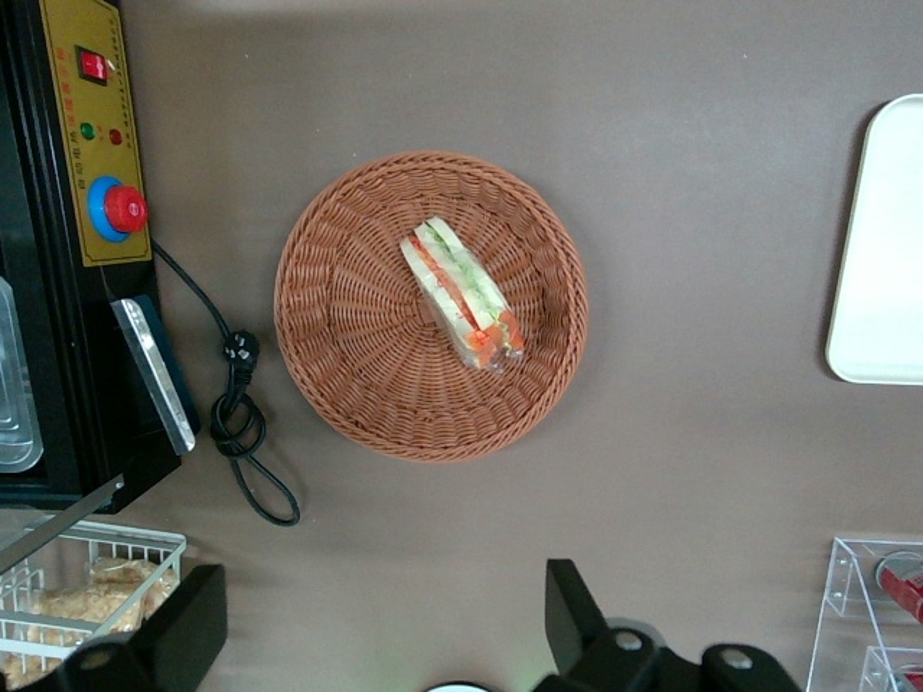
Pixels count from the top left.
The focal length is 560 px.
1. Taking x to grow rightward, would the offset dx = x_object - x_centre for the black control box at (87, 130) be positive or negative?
negative
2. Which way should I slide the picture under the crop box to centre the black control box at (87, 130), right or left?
right
